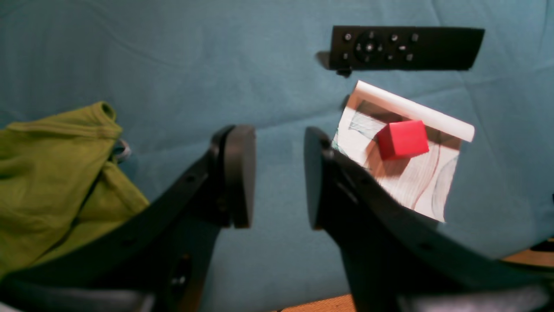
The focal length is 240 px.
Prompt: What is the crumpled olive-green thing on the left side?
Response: A piece of cloth

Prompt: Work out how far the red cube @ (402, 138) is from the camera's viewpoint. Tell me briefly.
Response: The depth is 21.0 cm.

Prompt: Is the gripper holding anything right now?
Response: No, its black jaws are open with nothing between them.

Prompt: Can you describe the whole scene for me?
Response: An open black gripper hovers over a blue-grey covered surface. A crumpled olive-green cloth lies on the left, while on the right a red block rests on a white sheet with a curled edge. A flat black object with round details sits near the top right.

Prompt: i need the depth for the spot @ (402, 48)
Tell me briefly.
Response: It's roughly 23.8 cm from the lens.

